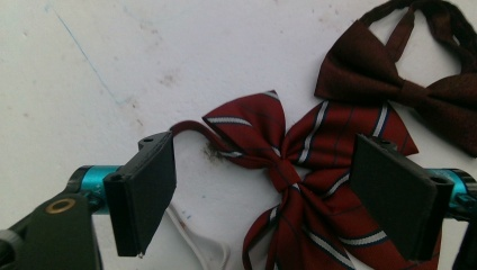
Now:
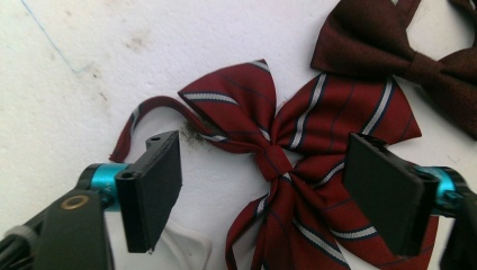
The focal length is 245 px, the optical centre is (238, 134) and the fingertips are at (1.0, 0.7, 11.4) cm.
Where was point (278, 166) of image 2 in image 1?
[288, 177]
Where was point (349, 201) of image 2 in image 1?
[354, 210]
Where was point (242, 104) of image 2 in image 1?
[256, 125]
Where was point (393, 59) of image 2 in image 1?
[385, 86]
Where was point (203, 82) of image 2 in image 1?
[222, 109]
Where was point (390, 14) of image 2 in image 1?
[379, 50]
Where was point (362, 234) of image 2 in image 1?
[369, 241]
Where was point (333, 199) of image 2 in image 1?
[339, 209]
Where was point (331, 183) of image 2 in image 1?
[337, 194]
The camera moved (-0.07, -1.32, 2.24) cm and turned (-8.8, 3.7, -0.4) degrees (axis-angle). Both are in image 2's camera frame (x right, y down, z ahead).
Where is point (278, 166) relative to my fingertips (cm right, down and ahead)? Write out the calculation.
In image 1: (288, 177)
Lens distortion: small
With the camera's turn undone = (288, 177) rotated by (8.8, -3.7, 0.4) degrees = (271, 139)
Shift in y = 139 - 166 = -27 px
Pixels from centre = 139 - 134 = 5 px
Depth = (focal length · move down - pixels from centre · move ahead) / shift = (245 · (-1.32) - 5 · 2.24) / (-27) = (-323.4 - 11.2) / (-27) = -334.6 / (-27) = 12.4 cm
Right of the camera = (x - centre x) · depth / focal length = (278 - 238) · 12.4 / 245 = 2.0 cm
Down from the camera = (y - centre y) · depth / focal length = (166 - 134) · 12.4 / 245 = 1.6 cm
From the fingertips = (right, down, depth) - fingertips = (2.0, 1.6, 12.4) - (1.0, 0.7, 11.4) = (1.0, 0.9, 1.0) cm
Would the fingertips close on that exact spot? maybe
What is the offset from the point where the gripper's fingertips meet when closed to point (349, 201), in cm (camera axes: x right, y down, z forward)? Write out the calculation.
In image 1: (354, 210)
Lens distortion: small
With the camera's turn undone = (354, 210) rotated by (8.8, -3.7, 0.4) degrees = (331, 170)
Shift in y = 170 - 201 = -31 px
Pixels from centre = 170 - 134 = 36 px
Depth = (focal length · move down - pixels from centre · move ahead) / shift = (245 · (-1.32) - 36 · 2.24) / (-31) = (-323.4 - 80.64) / (-31) = -404.04 / (-31) = 13.0 cm
Right of the camera = (x - centre x) · depth / focal length = (349 - 238) · 13.0 / 245 = 5.9 cm
Down from the camera = (y - centre y) · depth / focal length = (201 - 134) · 13.0 / 245 = 3.6 cm
From the fingertips = (right, down, depth) - fingertips = (5.9, 3.6, 13.0) - (1.0, 0.7, 11.4) = (4.9, 2.9, 1.6) cm
Would the fingertips close on that exact spot? no
